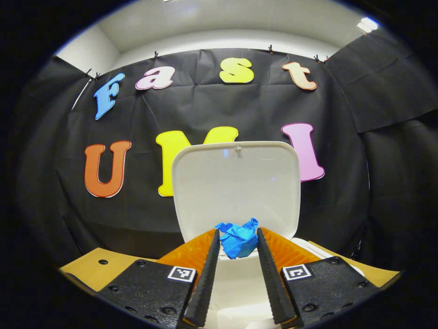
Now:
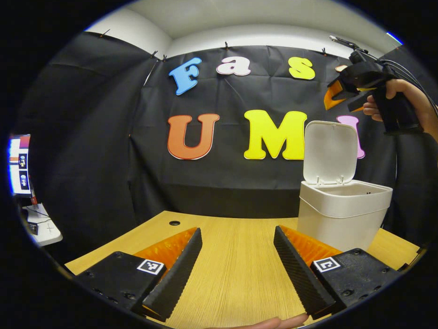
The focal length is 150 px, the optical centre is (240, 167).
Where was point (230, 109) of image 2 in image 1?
[143, 133]
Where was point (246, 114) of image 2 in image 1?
[158, 138]
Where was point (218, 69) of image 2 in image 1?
[137, 84]
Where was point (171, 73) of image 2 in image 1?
[95, 94]
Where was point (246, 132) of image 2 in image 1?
[158, 161]
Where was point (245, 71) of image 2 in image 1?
[165, 83]
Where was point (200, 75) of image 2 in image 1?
[119, 94]
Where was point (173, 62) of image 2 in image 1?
[102, 80]
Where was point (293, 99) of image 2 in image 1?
[221, 111]
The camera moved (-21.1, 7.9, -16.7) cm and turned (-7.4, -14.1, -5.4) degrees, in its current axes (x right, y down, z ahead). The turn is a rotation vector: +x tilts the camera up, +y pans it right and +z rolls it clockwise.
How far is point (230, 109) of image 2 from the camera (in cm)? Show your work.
Same point in image 1: (143, 133)
Lens distortion: too large to triangulate
Estimated depth ≈ 76.6 cm
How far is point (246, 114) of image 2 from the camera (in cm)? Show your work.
Same point in image 1: (158, 138)
Lens distortion: too large to triangulate
Estimated depth ≈ 75.2 cm
